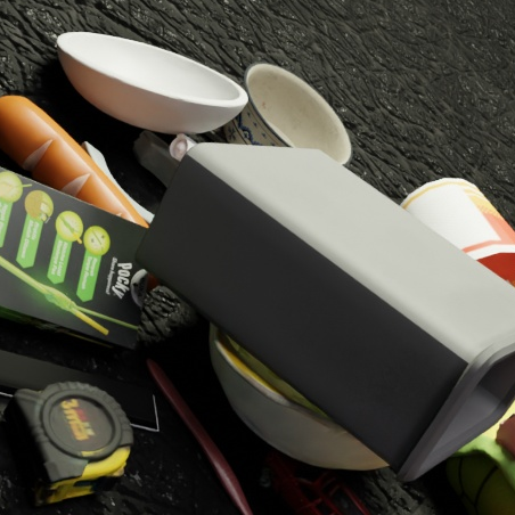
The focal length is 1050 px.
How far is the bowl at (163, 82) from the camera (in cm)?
81.2
